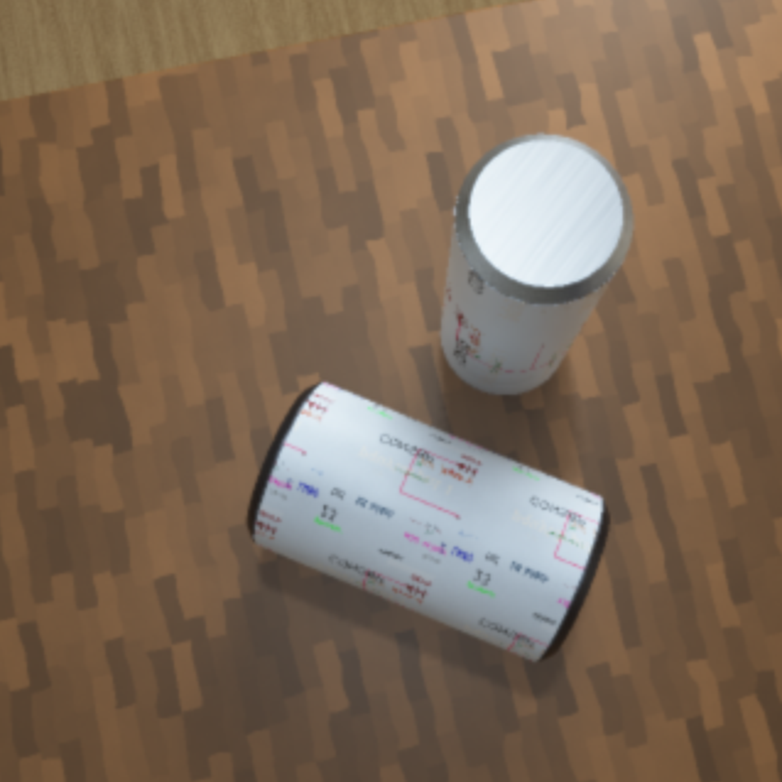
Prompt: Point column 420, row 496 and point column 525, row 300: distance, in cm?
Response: 8.7

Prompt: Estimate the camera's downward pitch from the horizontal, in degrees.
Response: 77

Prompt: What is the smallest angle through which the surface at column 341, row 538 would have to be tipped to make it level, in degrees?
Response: 38

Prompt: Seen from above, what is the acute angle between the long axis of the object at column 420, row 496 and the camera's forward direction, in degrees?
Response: 63

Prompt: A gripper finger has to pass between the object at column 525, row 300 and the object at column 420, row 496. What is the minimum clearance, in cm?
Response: 2.8

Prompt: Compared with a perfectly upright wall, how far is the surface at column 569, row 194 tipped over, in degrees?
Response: 90

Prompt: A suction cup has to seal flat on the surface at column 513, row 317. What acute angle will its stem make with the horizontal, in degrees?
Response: 0

